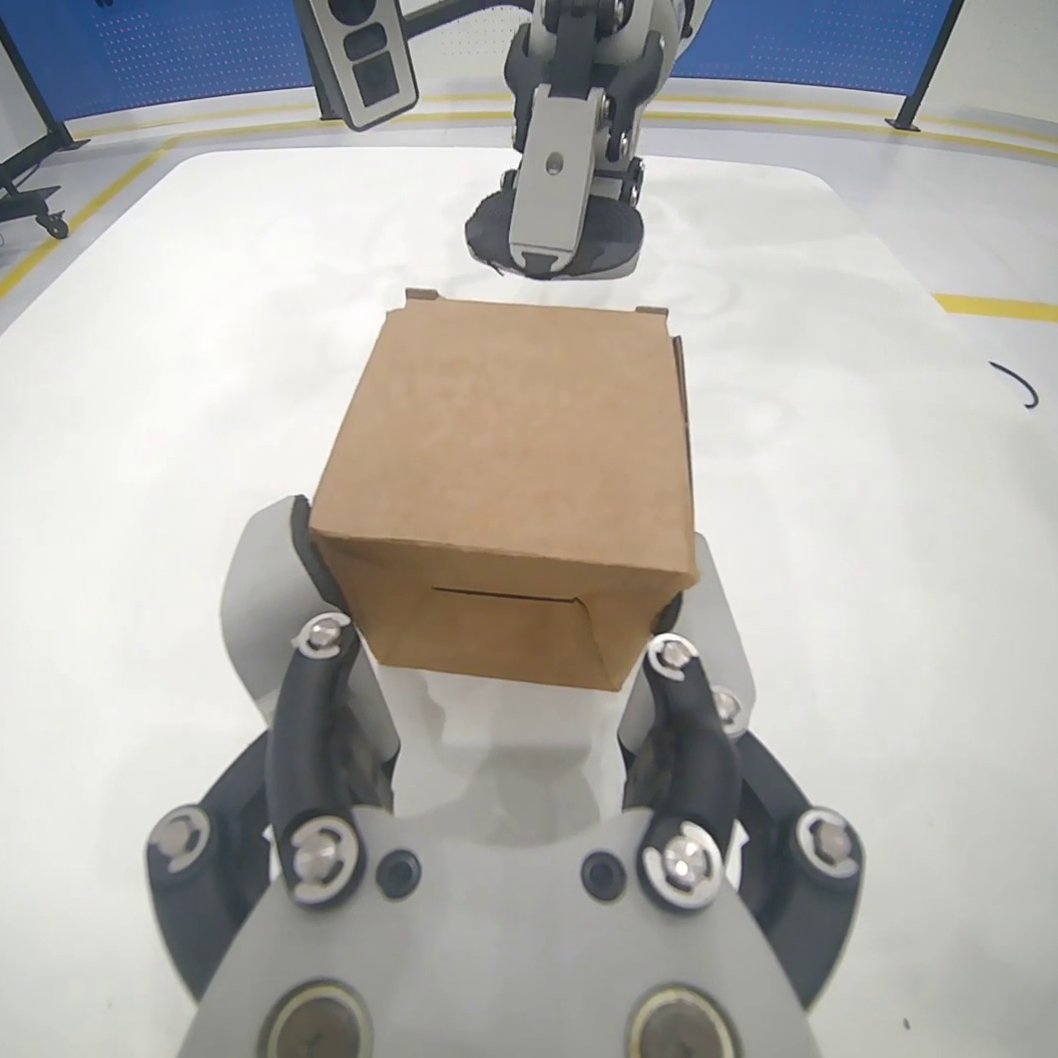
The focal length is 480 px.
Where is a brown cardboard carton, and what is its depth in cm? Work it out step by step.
Pixel: (501, 512)
Endpoints: (322, 474), (691, 504)
Apparent size = sqrt((691 - 322)^2 + (504 - 474)^2) = 370 px
True size ≈ 7.9 cm
Depth = focal length * true size / apparent size = 480 * 7.9 / 370 = 10.2 cm
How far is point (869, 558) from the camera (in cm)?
18.9
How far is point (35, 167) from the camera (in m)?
2.212
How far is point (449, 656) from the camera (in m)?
0.144
